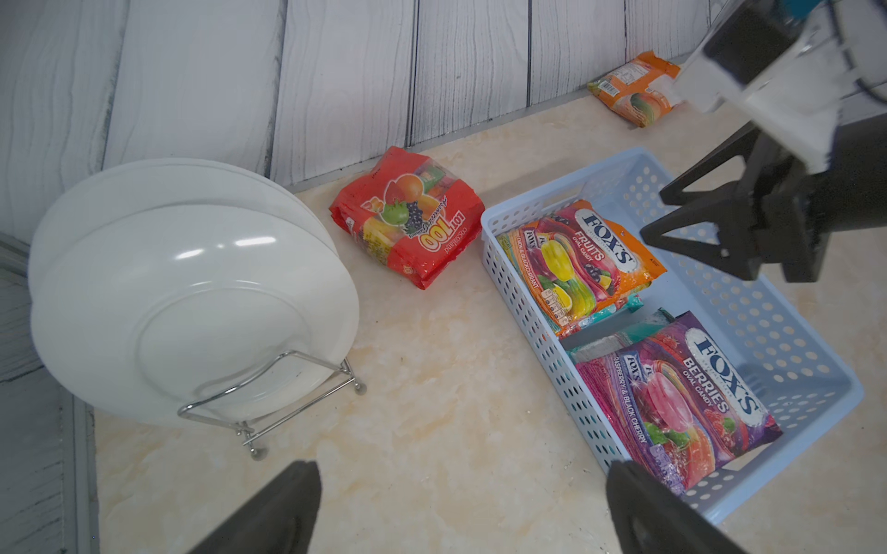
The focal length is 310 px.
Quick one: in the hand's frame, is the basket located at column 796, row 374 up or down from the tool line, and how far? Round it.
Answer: Down 0.14 m
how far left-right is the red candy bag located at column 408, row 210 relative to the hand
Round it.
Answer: Left 0.06 m
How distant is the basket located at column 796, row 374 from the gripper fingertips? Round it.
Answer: Approximately 0.45 m
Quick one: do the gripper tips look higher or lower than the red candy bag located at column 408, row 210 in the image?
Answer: Lower
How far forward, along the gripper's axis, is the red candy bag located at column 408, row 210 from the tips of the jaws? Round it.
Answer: Approximately 0.32 m
